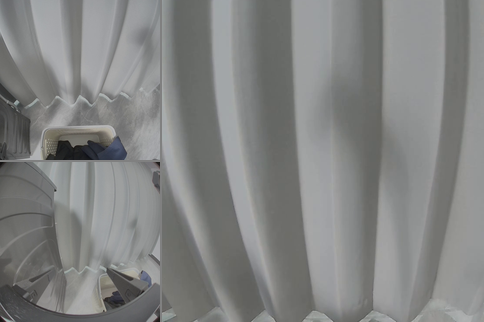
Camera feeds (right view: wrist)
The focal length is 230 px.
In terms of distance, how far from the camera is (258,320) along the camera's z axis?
26.39 inches

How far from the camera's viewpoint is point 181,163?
51.3 cm

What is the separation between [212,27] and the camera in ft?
1.698

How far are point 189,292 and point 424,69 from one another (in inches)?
37.52

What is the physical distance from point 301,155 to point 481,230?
0.532 metres

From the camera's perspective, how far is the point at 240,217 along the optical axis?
1.958 feet

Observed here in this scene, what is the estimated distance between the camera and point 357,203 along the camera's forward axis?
1.745 ft

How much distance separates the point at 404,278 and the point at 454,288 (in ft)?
0.743

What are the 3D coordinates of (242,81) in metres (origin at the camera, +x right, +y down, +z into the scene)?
(-0.165, -0.166, 0.465)

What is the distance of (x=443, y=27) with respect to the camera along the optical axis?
15.94 inches

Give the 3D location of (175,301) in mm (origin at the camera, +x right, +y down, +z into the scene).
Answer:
(-538, 450, 627)

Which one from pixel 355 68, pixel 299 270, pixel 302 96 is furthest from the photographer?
pixel 299 270

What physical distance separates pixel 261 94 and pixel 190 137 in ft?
0.654

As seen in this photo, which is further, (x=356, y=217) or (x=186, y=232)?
(x=186, y=232)

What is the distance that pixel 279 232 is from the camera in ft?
1.839

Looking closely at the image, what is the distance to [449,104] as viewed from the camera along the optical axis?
0.454 meters

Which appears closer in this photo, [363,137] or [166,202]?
[363,137]

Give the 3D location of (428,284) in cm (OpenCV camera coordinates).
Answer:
(33.3, 38.0, 59.5)

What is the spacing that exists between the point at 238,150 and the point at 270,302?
0.458 m

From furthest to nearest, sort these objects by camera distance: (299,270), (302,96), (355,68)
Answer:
(299,270), (302,96), (355,68)

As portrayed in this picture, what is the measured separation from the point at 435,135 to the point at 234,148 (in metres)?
0.442

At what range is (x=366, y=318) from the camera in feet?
2.121

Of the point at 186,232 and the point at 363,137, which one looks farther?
the point at 186,232
